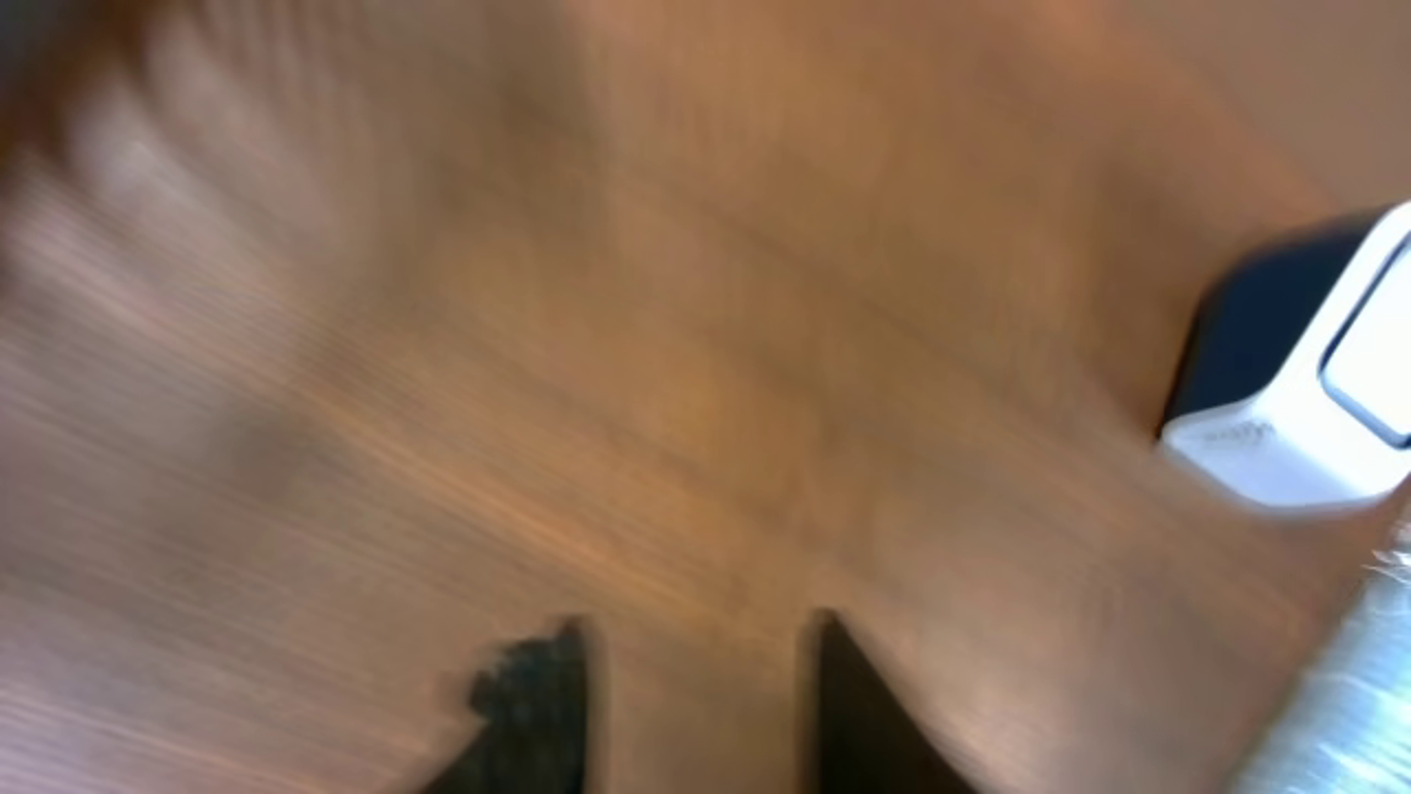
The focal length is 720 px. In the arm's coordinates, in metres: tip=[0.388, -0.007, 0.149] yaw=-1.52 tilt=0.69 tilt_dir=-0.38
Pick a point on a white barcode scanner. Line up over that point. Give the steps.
White barcode scanner: pixel (1290, 395)
Going straight down, the gripper lands at: (549, 568)
Gap right in the picture: about 0.296 m
Gap up in the picture: about 0.069 m
Picture right, in the arm's axes = (cos(yaw), sin(yaw)) = (cos(-1.52), sin(-1.52)) = (0.051, -0.999)
Picture up, in the arm's axes = (-sin(yaw), cos(yaw)) = (0.999, 0.051)
Move = gap right * picture right + gap up * picture up = 0.296 * (0.051, -0.999) + 0.069 * (0.999, 0.051) = (0.084, -0.292) m
Goal = tip + move = (0.388, -0.007) + (0.084, -0.292) = (0.472, -0.299) m
Distance to move = sqrt(0.084^2 + (-0.292)^2) = 0.304 m
Already lined up (within 0.02 m)? 0.304 >= 0.02, so no
